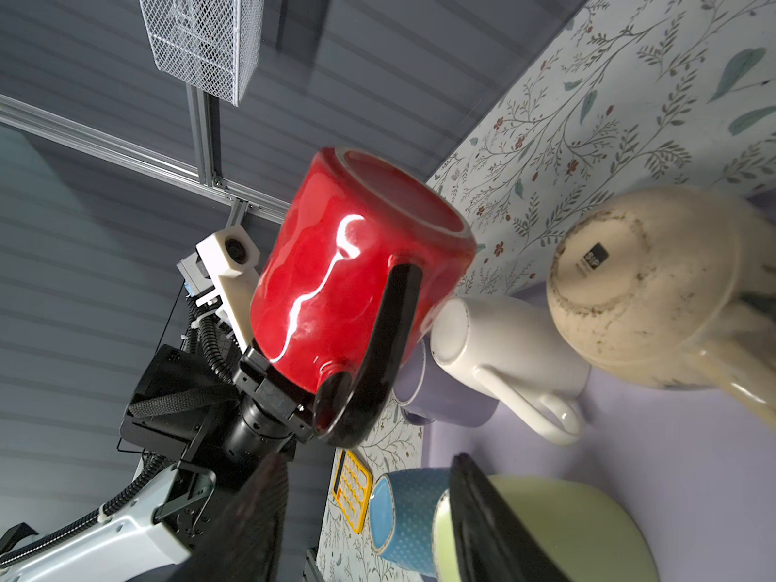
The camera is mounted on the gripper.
1. Turn the photo upside down with a half-turn. Is the blue mug at (x=406, y=492) then to the left or right of the beige mug at (x=678, y=298)?
Right
2. If the white mug at (x=500, y=348)'s image x-coordinate (increasing rightward) were mistakenly reported using the beige mug at (x=678, y=298)'s, would the value be too large or too small?
Too large
3. If you counted objects on each side of the photo's vertical midline, which side's count, left or right, would include the green mug at (x=577, y=524)?
Right
4. Picture this frame reflected across its vertical center line. On which side of the red mug at (x=374, y=251), left or right, does the white mug at (x=500, y=348) land?
Left
5. Is pulling the blue mug at (x=406, y=492) to the left in the photo a way to move it away from the green mug at (x=577, y=524)?
Yes
6. Judging sizes from this photo as if everything were the same distance away, would you overestimate or underestimate the size of the white mug at (x=500, y=348) relative to the beige mug at (x=678, y=298)?
Underestimate
